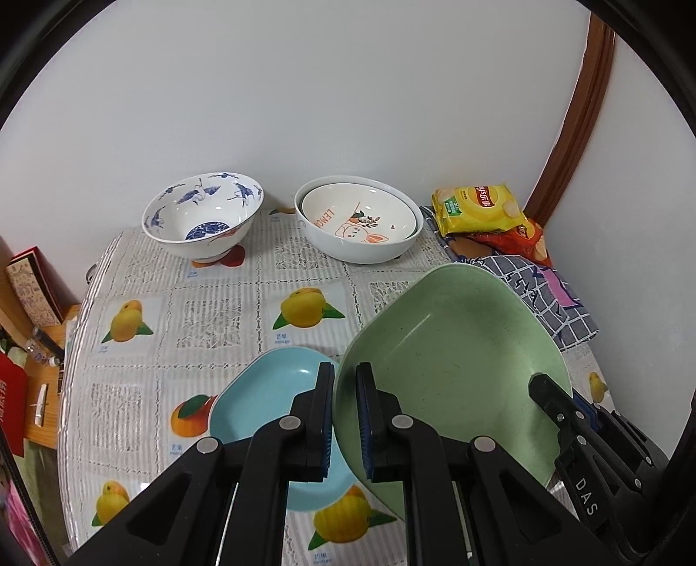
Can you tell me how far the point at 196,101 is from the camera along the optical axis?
0.27m

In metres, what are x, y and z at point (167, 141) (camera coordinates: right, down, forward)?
(-0.282, -0.259, 0.300)

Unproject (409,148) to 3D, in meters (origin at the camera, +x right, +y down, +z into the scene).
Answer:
(0.121, -0.284, 0.424)

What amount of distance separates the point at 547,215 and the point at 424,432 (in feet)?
2.50

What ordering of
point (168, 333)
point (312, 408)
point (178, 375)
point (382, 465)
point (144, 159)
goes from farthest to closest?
point (144, 159)
point (168, 333)
point (178, 375)
point (312, 408)
point (382, 465)

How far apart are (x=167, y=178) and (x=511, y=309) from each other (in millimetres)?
505

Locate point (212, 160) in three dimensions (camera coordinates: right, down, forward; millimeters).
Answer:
(-216, -233, 357)

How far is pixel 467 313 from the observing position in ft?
0.52

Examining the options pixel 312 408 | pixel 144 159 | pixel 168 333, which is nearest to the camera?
pixel 312 408

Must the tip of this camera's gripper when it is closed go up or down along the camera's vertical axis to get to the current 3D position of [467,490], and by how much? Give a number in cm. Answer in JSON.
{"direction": "down", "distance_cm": 2.2}

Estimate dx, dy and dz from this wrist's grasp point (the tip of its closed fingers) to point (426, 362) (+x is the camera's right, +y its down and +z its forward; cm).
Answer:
(4.7, -0.1, 1.2)

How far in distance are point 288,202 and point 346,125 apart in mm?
173

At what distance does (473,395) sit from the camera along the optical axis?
0.14 m

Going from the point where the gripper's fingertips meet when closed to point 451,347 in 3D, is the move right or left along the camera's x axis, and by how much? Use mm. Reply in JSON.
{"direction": "right", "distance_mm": 64}

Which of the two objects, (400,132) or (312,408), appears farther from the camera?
(400,132)

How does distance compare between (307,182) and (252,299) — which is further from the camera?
(307,182)

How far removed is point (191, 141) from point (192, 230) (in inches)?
5.93

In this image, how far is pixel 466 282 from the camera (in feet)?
0.51

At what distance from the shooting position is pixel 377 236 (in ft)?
1.39

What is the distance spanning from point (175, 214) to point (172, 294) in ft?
0.45

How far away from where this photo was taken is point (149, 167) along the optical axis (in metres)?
0.32

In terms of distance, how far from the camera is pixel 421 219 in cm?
38.0

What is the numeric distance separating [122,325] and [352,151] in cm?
44.7

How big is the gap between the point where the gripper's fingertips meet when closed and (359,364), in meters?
0.02

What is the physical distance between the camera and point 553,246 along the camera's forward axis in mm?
551

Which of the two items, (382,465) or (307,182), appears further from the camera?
(307,182)

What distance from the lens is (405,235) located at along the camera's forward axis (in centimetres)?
40.0
